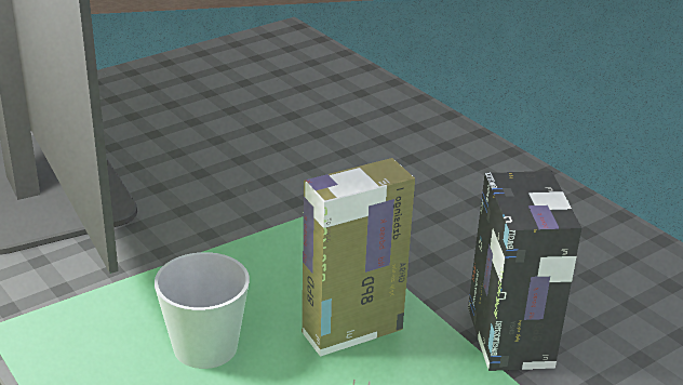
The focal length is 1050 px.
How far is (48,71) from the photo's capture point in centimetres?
93.8

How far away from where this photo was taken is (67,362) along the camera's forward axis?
92.7 centimetres

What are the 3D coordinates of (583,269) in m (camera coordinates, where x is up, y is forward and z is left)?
(-0.078, 1.072, -0.244)

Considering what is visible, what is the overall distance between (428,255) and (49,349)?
0.39m

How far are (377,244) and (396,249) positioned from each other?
22mm

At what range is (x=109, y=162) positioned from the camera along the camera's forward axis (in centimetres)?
120.3

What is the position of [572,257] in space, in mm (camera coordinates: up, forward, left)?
(-54, 878, -191)

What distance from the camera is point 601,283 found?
1.05m

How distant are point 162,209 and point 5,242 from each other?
0.17m

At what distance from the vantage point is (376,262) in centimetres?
92.0

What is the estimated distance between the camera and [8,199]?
44.46 inches

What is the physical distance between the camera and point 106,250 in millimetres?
887

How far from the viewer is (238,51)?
148.6 centimetres

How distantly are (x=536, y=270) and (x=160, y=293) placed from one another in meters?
0.32

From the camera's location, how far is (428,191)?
1.19m

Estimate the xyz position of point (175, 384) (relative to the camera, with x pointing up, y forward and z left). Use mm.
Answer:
(-167, 909, 145)

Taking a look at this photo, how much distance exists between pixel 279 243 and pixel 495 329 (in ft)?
0.90
